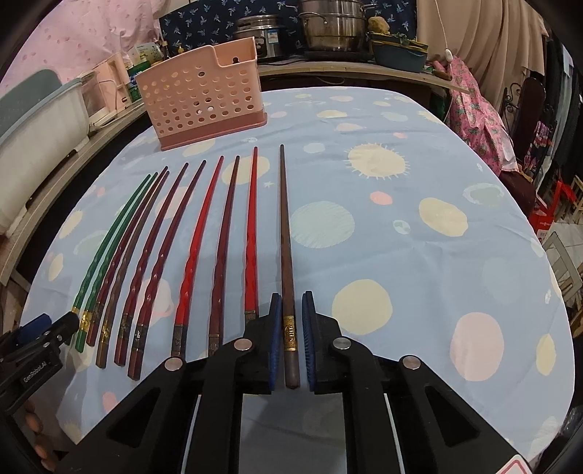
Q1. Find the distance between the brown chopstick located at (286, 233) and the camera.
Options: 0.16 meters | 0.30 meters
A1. 0.16 meters

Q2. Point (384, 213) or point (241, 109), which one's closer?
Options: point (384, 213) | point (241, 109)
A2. point (384, 213)

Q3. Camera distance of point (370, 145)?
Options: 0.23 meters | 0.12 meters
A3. 0.23 meters

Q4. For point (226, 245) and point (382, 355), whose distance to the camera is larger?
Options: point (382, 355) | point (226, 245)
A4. point (226, 245)

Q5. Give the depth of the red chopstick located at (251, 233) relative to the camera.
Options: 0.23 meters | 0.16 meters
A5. 0.16 meters

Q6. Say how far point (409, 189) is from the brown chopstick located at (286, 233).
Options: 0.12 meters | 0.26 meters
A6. 0.12 meters

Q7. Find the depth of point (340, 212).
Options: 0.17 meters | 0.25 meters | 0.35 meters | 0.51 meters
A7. 0.17 meters

